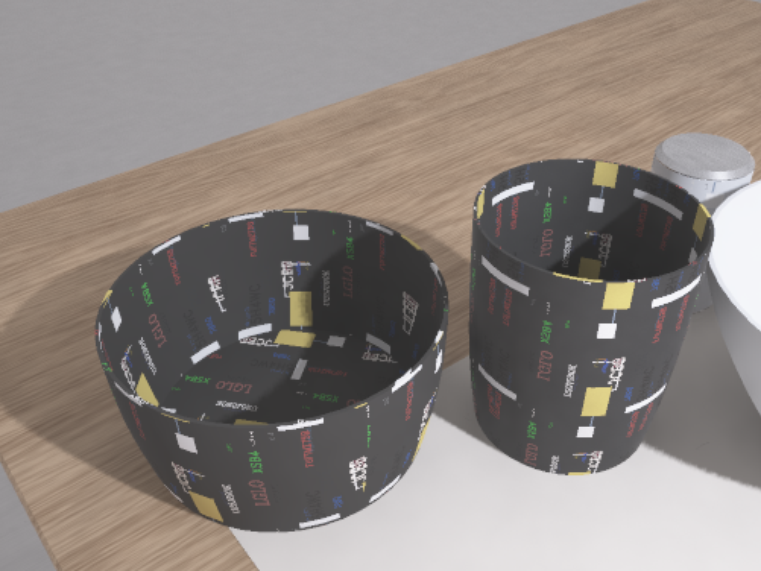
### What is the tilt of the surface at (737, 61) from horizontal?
0 degrees

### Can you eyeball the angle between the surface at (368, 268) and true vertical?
5 degrees

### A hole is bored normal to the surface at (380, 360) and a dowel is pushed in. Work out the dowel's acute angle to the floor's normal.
1 degree

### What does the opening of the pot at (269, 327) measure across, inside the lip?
196 mm

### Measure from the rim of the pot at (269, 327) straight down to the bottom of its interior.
95 mm

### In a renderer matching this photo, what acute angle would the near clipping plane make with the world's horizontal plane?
53 degrees

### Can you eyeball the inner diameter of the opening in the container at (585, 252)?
124 mm

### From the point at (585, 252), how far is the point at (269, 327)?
231 mm

